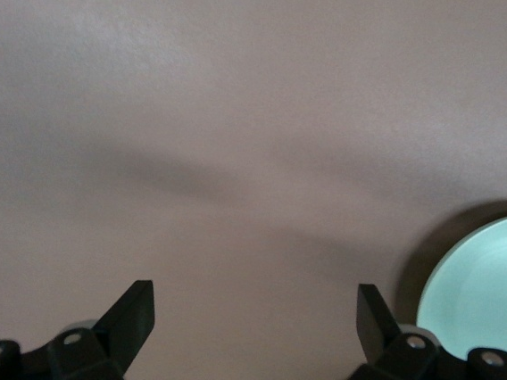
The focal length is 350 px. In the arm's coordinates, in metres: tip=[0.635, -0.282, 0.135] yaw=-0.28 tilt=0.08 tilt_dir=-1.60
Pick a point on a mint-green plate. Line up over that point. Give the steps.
Mint-green plate: pixel (492, 294)
Spot straight below the gripper: (263, 215)
Gap right in the picture ≈ 0.207 m
Gap up in the picture ≈ -0.079 m
Picture right, in the arm's axes = (cos(yaw), sin(yaw)) = (cos(-0.28), sin(-0.28)) = (0.961, -0.276)
Picture up, in the arm's axes = (-sin(yaw), cos(yaw)) = (0.276, 0.961)
Move = gap right × picture right + gap up × picture up = 0.207 × (0.961, -0.276) + (-0.079) × (0.276, 0.961) = (0.177, -0.133) m
Target = tip + move = (0.635, -0.282) + (0.177, -0.133) = (0.812, -0.415) m
Distance to move = √(0.177² + (-0.133)²) = 0.221 m
Lined up before the move (within 0.02 m)? 0.221 ≥ 0.02, so no
